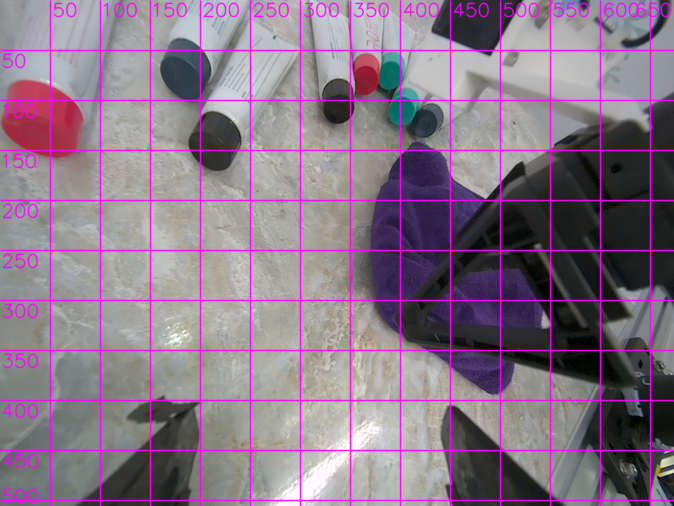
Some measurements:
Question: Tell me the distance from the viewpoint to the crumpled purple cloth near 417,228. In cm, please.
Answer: 23.2 cm.

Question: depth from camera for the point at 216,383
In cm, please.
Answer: 14.5 cm.

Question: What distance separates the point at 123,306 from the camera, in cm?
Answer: 13.6 cm.

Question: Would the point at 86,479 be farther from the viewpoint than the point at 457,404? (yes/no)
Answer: No.

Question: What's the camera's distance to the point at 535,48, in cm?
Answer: 11.8 cm.

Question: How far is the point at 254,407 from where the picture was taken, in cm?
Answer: 15.0 cm.

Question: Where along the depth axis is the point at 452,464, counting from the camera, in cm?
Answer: 8.9 cm.

